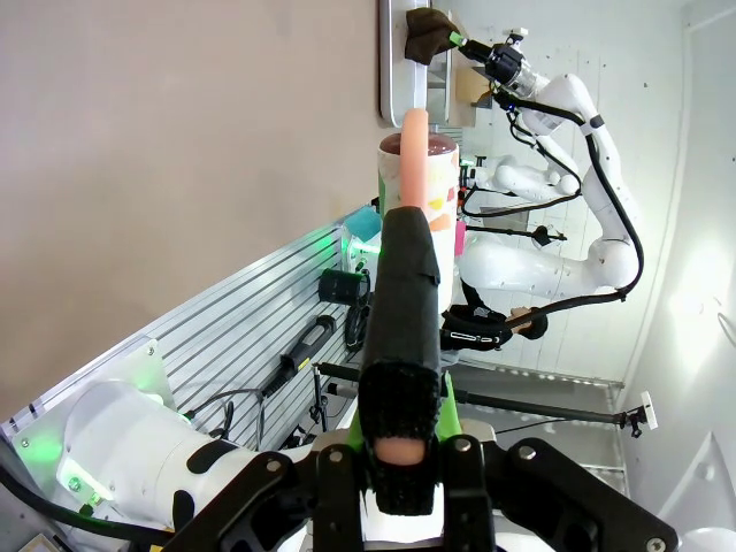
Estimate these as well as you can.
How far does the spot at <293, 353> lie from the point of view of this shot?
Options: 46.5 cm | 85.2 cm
85.2 cm
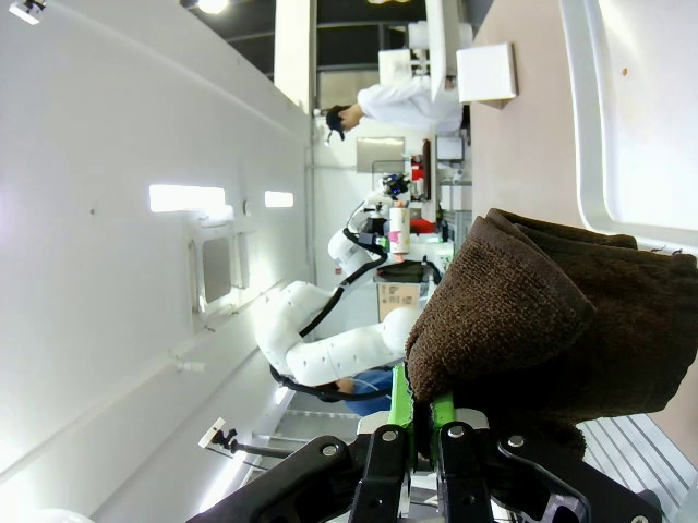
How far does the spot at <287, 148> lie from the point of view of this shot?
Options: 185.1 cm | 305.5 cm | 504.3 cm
504.3 cm
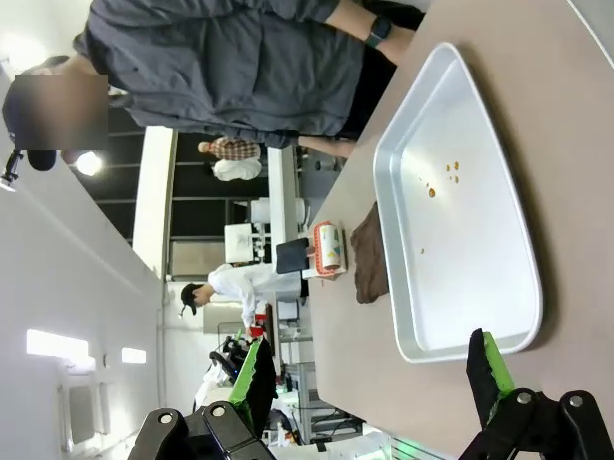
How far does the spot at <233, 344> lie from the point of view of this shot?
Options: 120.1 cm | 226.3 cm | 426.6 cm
120.1 cm
